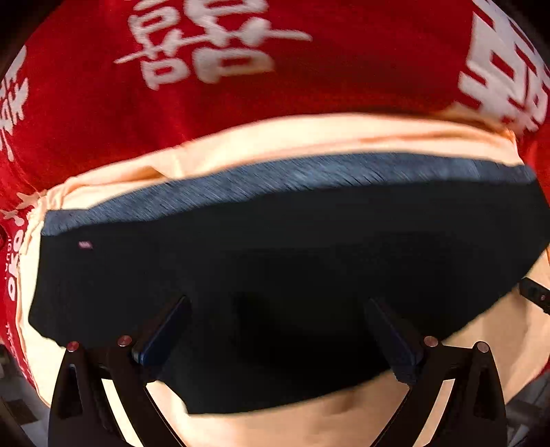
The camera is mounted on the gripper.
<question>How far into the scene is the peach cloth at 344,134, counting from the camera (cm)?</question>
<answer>17.3 cm.</answer>
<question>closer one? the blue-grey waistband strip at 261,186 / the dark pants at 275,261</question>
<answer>The dark pants.</answer>
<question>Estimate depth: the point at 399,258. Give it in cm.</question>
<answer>13.9 cm.</answer>
